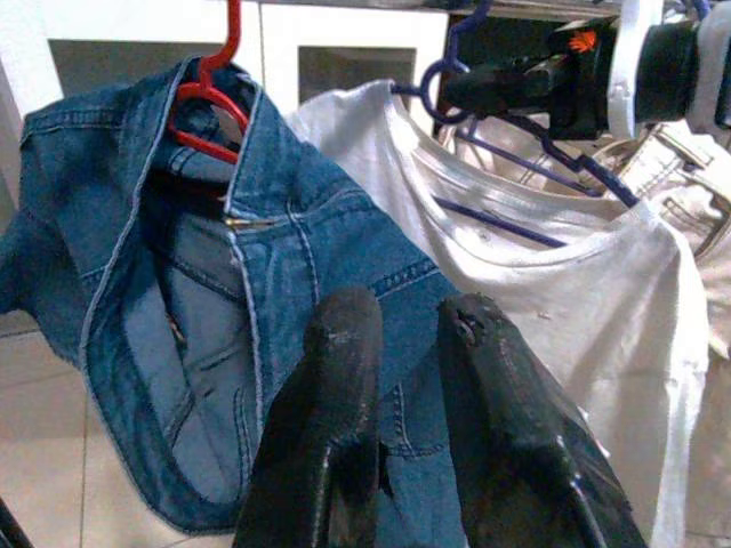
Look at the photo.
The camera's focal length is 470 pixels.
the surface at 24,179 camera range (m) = 0.30
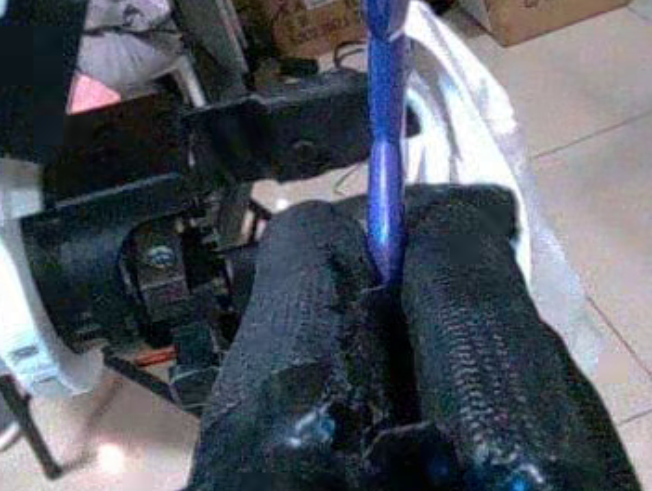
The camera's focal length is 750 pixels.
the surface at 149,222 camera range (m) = 0.17
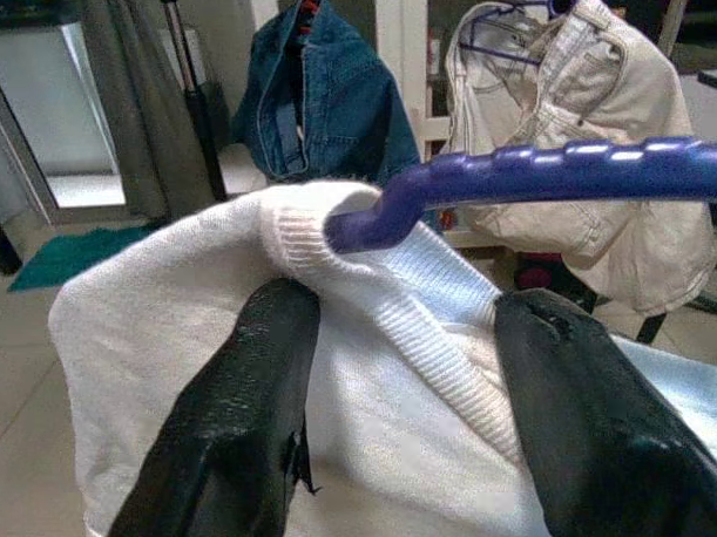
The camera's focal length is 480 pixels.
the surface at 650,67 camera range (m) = 0.59
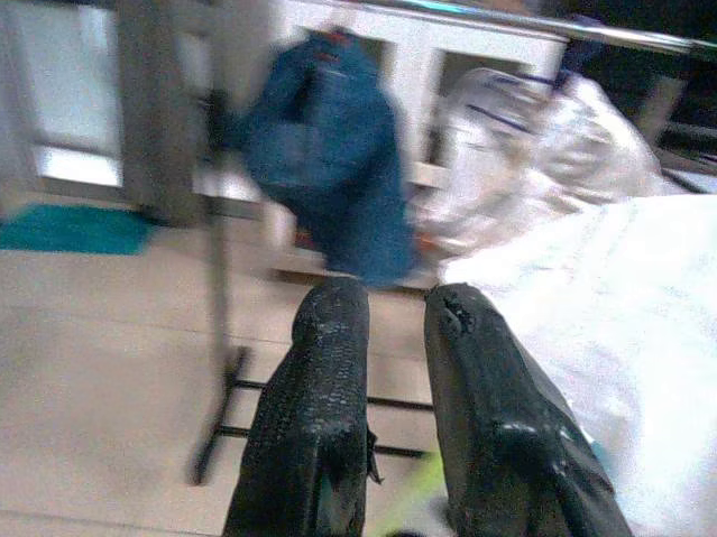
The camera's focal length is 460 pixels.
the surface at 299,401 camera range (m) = 0.06
